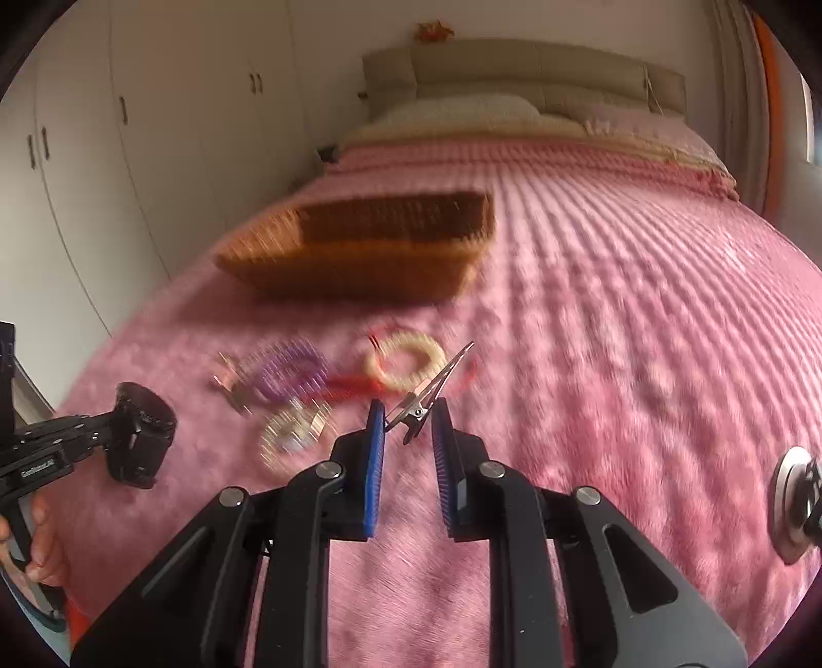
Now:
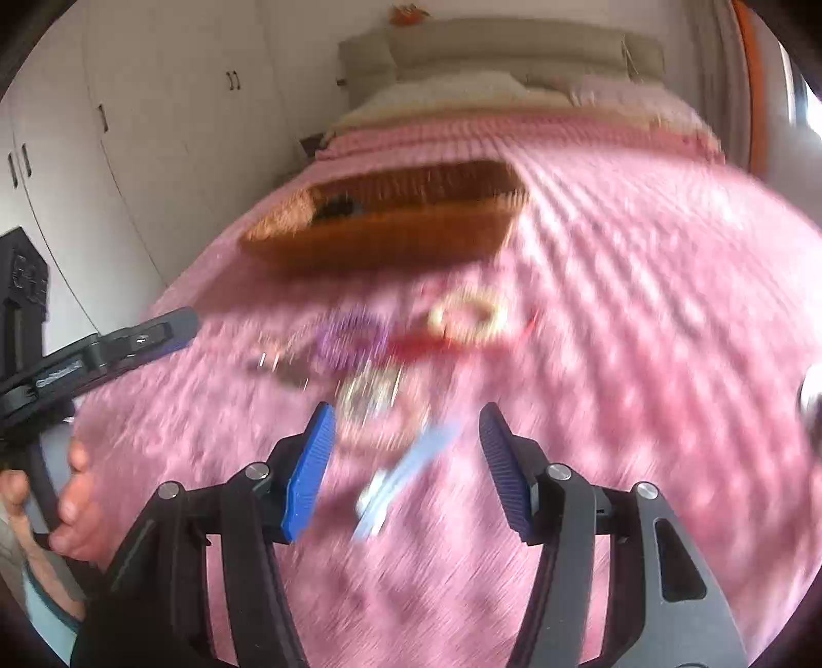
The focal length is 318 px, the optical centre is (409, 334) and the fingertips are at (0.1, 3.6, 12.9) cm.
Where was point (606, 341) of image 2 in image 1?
[546, 405]
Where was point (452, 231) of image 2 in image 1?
[408, 271]
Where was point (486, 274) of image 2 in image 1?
[439, 317]
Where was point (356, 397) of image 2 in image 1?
[283, 429]
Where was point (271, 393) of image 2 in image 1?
[220, 414]
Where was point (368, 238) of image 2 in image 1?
[330, 271]
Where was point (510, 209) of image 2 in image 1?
[471, 251]
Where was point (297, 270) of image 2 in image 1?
[268, 293]
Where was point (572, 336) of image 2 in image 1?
[510, 393]
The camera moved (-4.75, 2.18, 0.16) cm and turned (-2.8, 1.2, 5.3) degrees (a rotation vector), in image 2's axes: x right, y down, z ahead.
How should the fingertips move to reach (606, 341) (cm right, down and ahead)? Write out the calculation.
In image 1: (546, 405)
Lens distortion: too large to triangulate
Depth: about 18.2 cm
Right of the camera: about 13.1 cm
Down from the camera: about 0.5 cm
Offset = (right, down, depth) - fingertips = (13.1, 0.5, 18.2) - (0.1, 3.6, 12.9) = (13.0, -3.1, 5.3) cm
Would the fingertips close on that exact spot? no
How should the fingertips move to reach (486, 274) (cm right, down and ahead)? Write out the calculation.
In image 1: (439, 317)
Lens distortion: small
Without the rotation = (439, 317) rotated by (2.8, -1.2, -5.3) degrees = (430, 299)
Shift in x = 430 - 486 = -56 px
Pixels from centre = 430 - 409 = 21 px
Depth = (focal length * move right - pixels from centre * move ahead) / shift = (318 * (-4.75) - 21 * 0.16) / (-56) = (-1510.5 - 3.36) / (-56) = -1513.86 / (-56) = 27.0 cm
Right of the camera: about 6.8 cm
Down from the camera: about -5.3 cm
Offset = (right, down, depth) - fingertips = (6.8, -5.3, 27.0) - (0.1, 3.6, 12.9) = (6.7, -8.9, 14.1) cm
Would the fingertips close on that exact spot? no
